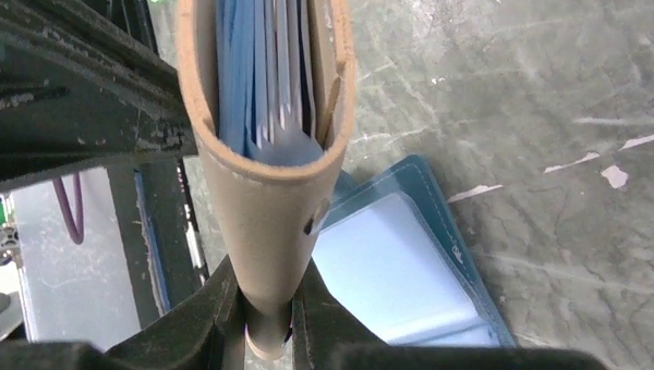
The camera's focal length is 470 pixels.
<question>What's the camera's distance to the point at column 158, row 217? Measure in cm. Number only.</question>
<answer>37.3</answer>
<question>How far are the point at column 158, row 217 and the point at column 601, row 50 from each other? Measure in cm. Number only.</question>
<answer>31.7</answer>
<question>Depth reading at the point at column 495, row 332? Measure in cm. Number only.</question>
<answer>18.7</answer>
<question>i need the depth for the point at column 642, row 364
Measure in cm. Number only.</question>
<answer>16.0</answer>
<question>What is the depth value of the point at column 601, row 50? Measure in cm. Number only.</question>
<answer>16.3</answer>
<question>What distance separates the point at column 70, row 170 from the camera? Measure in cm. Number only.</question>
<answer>11.6</answer>
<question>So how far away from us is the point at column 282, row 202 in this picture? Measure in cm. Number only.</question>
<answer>6.9</answer>
